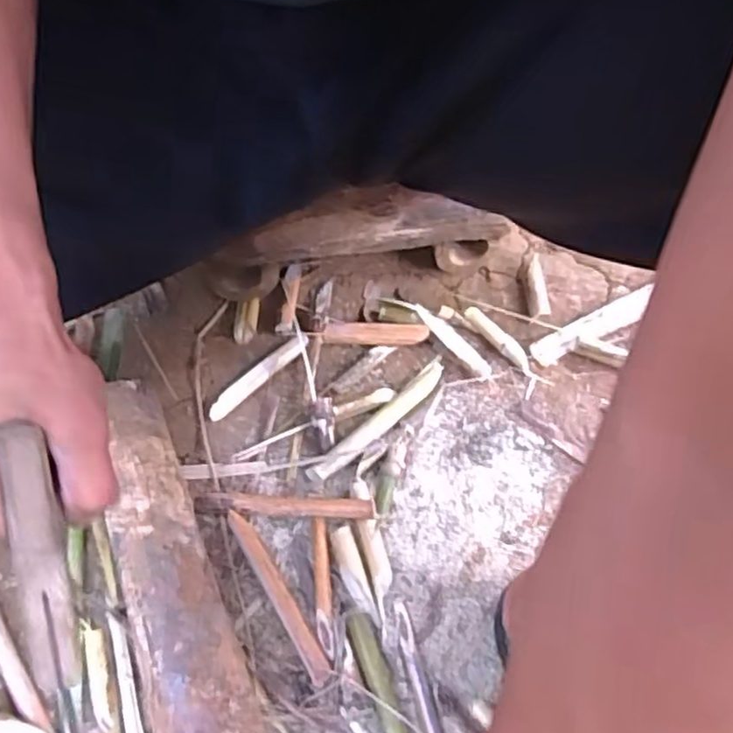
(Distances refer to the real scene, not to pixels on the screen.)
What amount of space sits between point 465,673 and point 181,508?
22.1 cm

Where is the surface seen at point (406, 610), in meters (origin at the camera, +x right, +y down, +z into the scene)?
(0.028, 0.170, 0.466)

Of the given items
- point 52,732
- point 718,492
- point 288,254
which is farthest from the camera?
point 288,254

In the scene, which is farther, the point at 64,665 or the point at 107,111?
the point at 107,111

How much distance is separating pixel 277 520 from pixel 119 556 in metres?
0.121

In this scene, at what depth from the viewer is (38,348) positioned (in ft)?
0.942

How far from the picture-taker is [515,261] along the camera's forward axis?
63.5 centimetres

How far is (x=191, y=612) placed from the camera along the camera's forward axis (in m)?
0.400

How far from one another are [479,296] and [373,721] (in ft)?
1.186

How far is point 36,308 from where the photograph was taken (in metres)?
0.296

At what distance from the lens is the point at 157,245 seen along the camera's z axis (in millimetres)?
446

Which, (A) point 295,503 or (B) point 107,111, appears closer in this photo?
(B) point 107,111

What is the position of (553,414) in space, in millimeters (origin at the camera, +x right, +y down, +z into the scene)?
(147, 40, 567)

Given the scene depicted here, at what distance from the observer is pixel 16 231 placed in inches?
11.79

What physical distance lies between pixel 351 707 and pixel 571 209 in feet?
1.054

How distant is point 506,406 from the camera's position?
1.866 ft

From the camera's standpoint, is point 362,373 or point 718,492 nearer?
point 718,492

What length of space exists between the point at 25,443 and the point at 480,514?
1.112ft

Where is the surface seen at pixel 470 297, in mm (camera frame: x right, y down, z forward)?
(89, -57, 626)

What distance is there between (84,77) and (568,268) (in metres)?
0.413

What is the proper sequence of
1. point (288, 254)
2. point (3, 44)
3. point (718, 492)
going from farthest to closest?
point (288, 254), point (3, 44), point (718, 492)

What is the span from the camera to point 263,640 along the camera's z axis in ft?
1.489

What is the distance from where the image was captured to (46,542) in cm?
27.1
